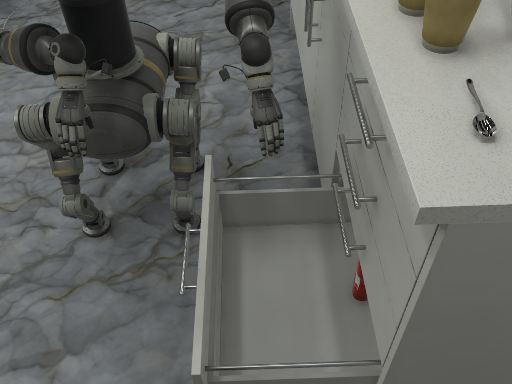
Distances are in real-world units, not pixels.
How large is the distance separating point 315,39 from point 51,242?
43.38 inches

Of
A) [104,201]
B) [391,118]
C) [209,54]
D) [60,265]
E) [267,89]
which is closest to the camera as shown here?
[391,118]

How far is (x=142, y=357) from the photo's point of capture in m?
1.381

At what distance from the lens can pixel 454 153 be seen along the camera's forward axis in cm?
59.9

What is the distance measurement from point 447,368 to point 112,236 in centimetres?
118.3

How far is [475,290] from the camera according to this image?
2.194 feet

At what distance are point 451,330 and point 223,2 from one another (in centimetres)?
254.9

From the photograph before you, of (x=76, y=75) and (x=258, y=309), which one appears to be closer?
(x=76, y=75)

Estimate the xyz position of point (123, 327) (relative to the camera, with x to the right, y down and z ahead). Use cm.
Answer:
(-39.2, 40.1, 144.6)

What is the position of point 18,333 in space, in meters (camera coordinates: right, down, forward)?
(-0.700, 0.417, 1.440)

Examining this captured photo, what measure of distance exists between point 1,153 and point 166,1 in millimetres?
1421

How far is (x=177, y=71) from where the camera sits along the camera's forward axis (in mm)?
1560

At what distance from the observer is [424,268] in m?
0.649

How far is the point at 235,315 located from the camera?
1.259 meters

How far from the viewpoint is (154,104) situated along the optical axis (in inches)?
51.02

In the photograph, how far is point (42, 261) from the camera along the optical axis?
1617 mm

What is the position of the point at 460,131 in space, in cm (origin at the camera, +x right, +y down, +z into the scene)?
(26.2, -7.8, 62.7)

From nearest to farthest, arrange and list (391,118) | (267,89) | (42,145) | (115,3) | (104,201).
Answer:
(391,118) → (267,89) → (115,3) → (42,145) → (104,201)

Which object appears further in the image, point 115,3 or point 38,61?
point 115,3

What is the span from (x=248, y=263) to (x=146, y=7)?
2049 millimetres

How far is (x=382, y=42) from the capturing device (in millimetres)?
781

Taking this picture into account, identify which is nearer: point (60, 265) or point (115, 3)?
point (115, 3)

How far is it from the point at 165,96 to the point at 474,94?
1.752 metres
